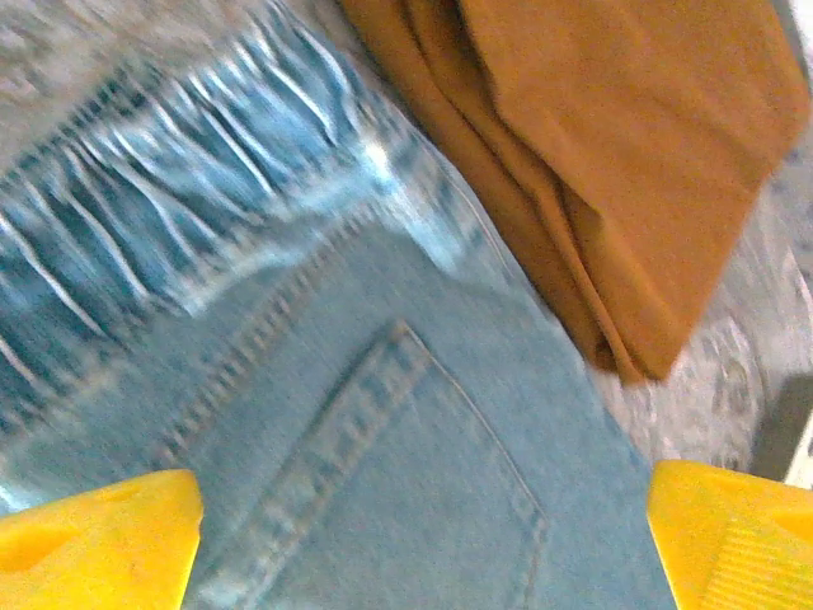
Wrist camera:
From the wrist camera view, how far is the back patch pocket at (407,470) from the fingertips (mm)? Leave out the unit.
126
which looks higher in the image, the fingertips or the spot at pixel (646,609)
the fingertips
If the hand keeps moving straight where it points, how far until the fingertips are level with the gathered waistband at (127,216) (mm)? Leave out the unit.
106
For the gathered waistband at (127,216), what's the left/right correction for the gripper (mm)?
106 to the left
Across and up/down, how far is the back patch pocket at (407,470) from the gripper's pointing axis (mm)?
5 to the left, then 84 down
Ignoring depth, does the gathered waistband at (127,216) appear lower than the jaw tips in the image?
no
